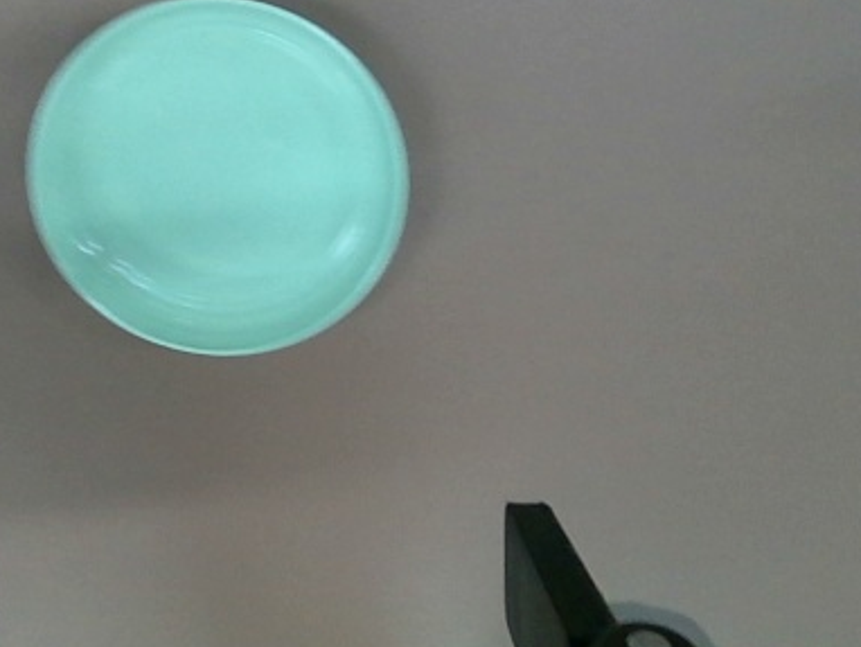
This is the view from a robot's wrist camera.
<question>Say the depth of the green plate located at (222, 179). [m] Number only.</question>
<answer>0.483</answer>
<question>pointing at the green plate located at (222, 179): required horizontal and vertical move
[m]</question>
<answer>0.032 left, then 0.036 up</answer>
